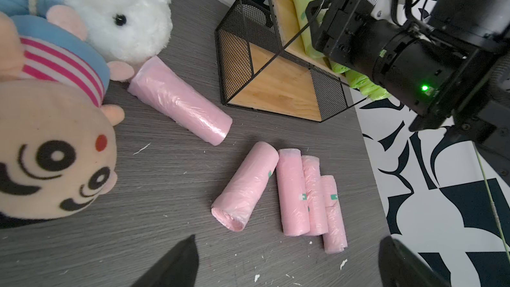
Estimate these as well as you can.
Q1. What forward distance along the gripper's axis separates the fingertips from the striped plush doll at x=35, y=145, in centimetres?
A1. 6.5 centimetres

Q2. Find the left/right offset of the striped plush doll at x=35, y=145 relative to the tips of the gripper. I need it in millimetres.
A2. left by 169 millimetres

